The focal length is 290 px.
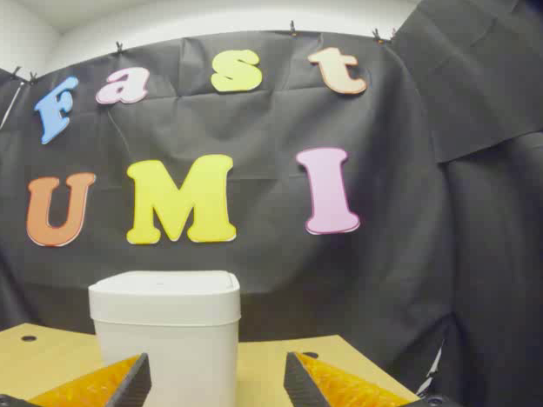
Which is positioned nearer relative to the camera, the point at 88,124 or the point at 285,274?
the point at 285,274

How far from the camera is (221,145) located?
0.898m

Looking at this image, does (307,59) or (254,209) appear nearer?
(254,209)

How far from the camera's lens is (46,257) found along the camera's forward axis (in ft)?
2.337

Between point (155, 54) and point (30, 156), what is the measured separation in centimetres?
75.2

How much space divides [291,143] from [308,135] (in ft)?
0.233

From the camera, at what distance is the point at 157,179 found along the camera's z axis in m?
0.836

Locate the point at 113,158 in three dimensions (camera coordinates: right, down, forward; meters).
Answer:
(-0.542, -0.196, 0.851)

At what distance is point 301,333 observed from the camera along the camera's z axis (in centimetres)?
76.7

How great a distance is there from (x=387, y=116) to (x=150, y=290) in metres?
0.949

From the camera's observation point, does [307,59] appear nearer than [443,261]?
No

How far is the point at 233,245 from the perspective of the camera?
80.7 centimetres

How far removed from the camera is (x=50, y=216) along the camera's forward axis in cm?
75.7

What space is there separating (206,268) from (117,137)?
626mm

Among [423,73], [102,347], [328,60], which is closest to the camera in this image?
[102,347]

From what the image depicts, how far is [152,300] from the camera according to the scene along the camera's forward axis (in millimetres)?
283

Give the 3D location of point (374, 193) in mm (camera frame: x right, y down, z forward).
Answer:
(331, -43, 848)

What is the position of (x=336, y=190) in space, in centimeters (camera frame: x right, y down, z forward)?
(19.9, -4.7, 83.3)

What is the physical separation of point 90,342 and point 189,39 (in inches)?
56.98

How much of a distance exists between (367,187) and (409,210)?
16.6 cm

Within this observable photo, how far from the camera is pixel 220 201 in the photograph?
0.836 m

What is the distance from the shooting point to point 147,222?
2.626 feet

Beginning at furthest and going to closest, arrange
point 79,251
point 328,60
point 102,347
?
point 328,60
point 79,251
point 102,347
